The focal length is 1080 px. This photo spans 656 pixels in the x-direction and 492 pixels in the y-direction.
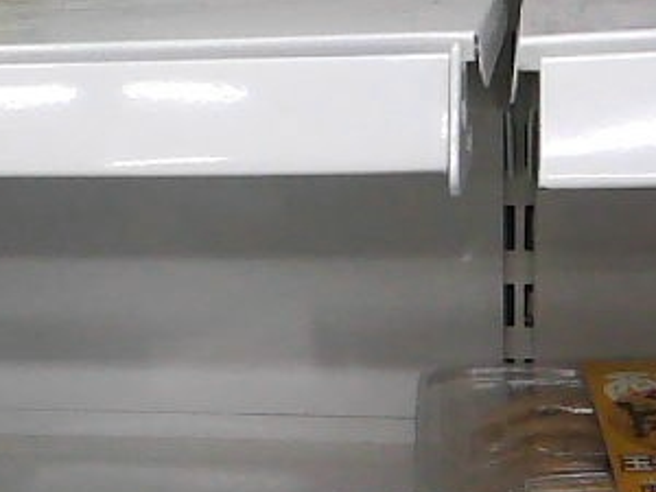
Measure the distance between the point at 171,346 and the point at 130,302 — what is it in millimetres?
38

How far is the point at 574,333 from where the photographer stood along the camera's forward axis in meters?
0.64

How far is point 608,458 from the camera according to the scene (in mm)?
464

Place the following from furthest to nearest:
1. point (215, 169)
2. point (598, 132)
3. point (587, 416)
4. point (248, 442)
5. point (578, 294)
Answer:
point (248, 442), point (578, 294), point (587, 416), point (215, 169), point (598, 132)

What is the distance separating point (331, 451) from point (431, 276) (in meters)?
0.13

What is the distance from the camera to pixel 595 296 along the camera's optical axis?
629 millimetres

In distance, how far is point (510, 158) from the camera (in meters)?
0.61

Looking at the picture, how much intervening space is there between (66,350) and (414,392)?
228 millimetres

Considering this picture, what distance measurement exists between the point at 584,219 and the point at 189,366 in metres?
0.27

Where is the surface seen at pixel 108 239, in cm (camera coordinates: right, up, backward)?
(-13.6, 0.4, -68.2)

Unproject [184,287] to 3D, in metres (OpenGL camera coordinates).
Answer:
(-0.089, -0.026, -0.682)

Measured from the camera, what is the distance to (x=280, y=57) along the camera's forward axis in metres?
0.27

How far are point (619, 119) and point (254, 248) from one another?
449 mm

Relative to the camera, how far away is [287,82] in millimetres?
266

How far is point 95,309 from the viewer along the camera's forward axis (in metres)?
0.70

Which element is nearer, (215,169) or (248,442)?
(215,169)

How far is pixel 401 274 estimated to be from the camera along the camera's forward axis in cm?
64.9

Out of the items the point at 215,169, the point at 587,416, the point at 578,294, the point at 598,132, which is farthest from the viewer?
the point at 578,294

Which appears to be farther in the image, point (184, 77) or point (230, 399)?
point (230, 399)

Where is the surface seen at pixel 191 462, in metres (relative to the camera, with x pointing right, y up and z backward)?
(-0.086, -0.137, -0.681)

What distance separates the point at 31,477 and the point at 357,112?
493 millimetres

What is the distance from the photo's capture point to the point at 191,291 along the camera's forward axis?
2.237ft

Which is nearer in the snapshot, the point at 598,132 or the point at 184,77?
the point at 598,132
